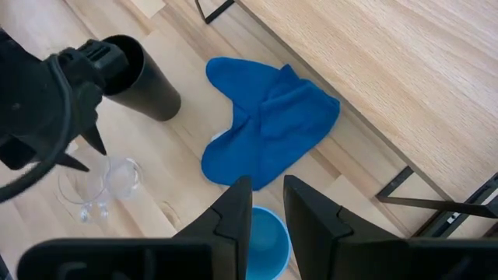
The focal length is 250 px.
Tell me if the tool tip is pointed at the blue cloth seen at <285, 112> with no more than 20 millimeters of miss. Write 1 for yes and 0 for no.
0
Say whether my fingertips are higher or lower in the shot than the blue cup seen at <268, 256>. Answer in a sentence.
The fingertips are higher in the shot.
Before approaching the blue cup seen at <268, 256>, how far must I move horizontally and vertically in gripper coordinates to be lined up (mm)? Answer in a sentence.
It's 16 millimeters to the right and 197 millimeters down in the gripper's frame.
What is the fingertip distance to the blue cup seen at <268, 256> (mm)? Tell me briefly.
Looks like 253 millimeters.
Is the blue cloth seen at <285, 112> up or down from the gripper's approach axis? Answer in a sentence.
The gripper should go down.
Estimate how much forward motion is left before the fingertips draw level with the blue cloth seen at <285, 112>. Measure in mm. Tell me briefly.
Something like 258 millimeters.
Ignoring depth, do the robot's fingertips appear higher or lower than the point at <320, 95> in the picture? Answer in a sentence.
In the picture, the robot's fingertips appear lower than the point at <320, 95>.
